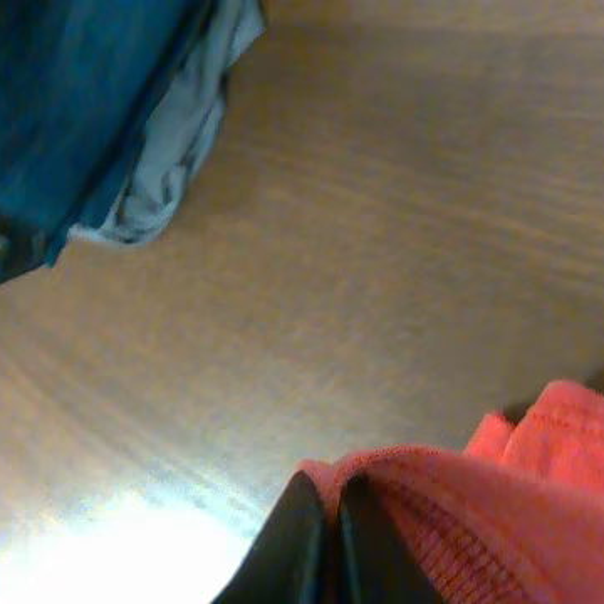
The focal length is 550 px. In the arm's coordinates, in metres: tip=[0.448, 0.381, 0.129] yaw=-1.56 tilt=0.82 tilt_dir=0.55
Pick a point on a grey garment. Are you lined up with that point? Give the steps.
Grey garment: at (183, 126)
Where the gripper would land if it went straight down: (492, 470)
Offset right in the picture ≈ -0.151 m
Offset up in the picture ≈ 0.178 m
Picture right, in the arm's axes = (cos(yaw), sin(yaw)) = (cos(-1.56), sin(-1.56)) = (0.011, -1.000)
Picture up, in the arm's axes = (-sin(yaw), cos(yaw)) = (1.000, 0.011)
Move = offset right × picture right + offset up × picture up = -0.151 × (0.011, -1.000) + 0.178 × (1.000, 0.011) = (0.176, 0.153) m
New position = tip + move = (0.448, 0.381) + (0.176, 0.153) = (0.624, 0.534) m
Length of the move = √(0.176² + 0.153²) = 0.233 m
Lined up (within 0.02 m)? 0.233 ≥ 0.02, so no
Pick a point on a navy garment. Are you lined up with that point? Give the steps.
Navy garment: at (44, 72)
Where the gripper would land if it went straight down: (492, 470)
Offset right in the picture ≈ -0.214 m
Offset up in the picture ≈ 0.205 m
Picture right, in the arm's axes = (cos(yaw), sin(yaw)) = (cos(-1.56), sin(-1.56)) = (0.011, -1.000)
Picture up, in the arm's axes = (-sin(yaw), cos(yaw)) = (1.000, 0.011)
Move = offset right × picture right + offset up × picture up = -0.214 × (0.011, -1.000) + 0.205 × (1.000, 0.011) = (0.203, 0.216) m
New position = tip + move = (0.448, 0.381) + (0.203, 0.216) = (0.651, 0.597) m
Length of the move = √(0.203² + 0.216²) = 0.296 m
Lined up (within 0.02 m)? 0.296 ≥ 0.02, so no
